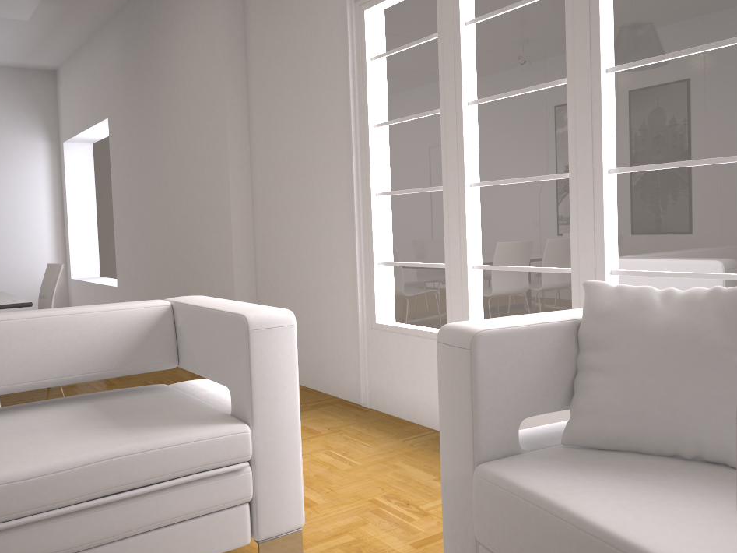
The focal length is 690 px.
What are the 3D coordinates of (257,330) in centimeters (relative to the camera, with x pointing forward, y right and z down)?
(218, -35, 17)

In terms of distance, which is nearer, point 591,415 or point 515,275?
point 591,415

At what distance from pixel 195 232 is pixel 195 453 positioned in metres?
4.04

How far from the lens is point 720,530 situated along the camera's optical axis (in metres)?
1.35

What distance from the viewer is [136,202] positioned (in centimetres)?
714

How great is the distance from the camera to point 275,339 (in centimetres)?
221

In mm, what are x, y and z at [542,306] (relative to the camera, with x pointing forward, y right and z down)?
(3149, 792, 136)

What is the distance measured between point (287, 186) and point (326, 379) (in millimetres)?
1385

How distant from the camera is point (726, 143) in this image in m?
2.42

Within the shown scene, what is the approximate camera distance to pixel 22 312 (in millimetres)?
2415

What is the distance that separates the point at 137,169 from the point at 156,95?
0.93 m

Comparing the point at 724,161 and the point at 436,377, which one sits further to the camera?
the point at 436,377

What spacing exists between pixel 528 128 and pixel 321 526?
1.92m

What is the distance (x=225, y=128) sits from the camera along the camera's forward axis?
5.24 meters

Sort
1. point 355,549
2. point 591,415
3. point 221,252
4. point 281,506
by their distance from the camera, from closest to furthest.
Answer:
1. point 591,415
2. point 281,506
3. point 355,549
4. point 221,252

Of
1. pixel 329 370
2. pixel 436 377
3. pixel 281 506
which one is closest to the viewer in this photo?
pixel 281 506

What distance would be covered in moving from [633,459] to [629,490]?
214 mm

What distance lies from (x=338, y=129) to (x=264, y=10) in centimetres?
135

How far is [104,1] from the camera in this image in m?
6.97

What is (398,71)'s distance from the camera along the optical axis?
12.7 feet

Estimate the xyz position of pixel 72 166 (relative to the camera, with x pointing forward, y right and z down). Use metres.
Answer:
(9.76, -4.22, -1.57)

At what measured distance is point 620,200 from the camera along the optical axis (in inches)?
110

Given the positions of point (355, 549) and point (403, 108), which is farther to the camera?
point (403, 108)
